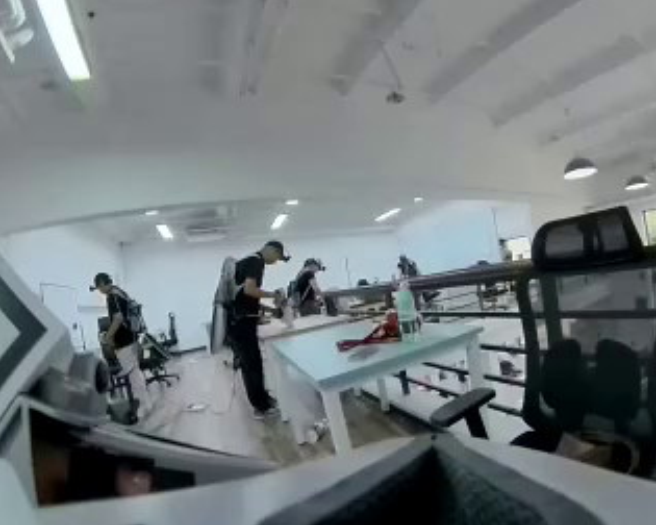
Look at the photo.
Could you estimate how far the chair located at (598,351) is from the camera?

It's about 24.8 in away.

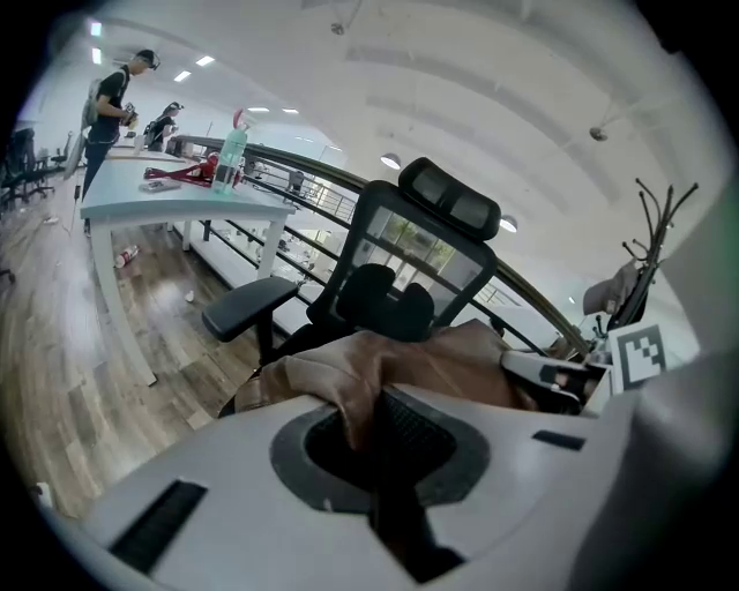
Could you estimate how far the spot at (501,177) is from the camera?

It's about 110.7 in away.

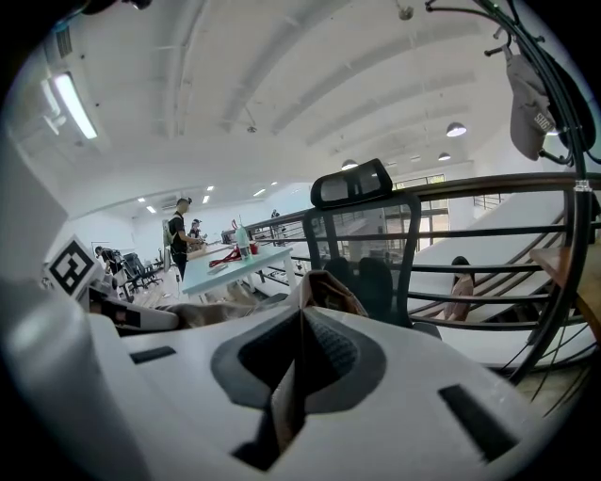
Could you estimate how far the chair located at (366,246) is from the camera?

It's about 20.8 in away.

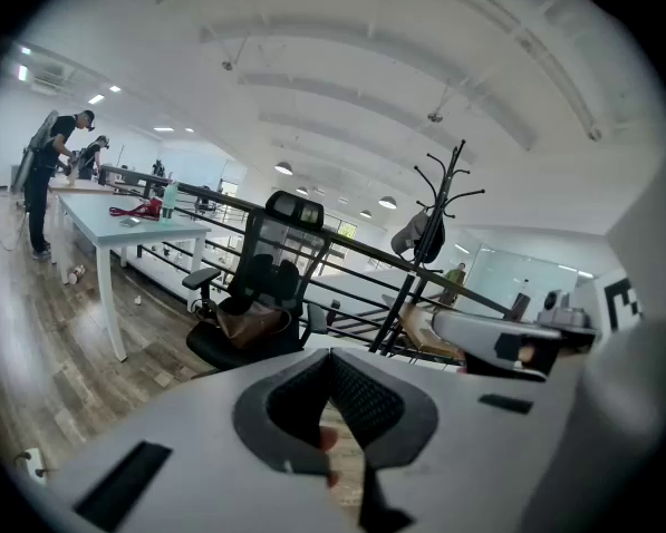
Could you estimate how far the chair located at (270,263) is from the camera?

It's about 36.8 in away.

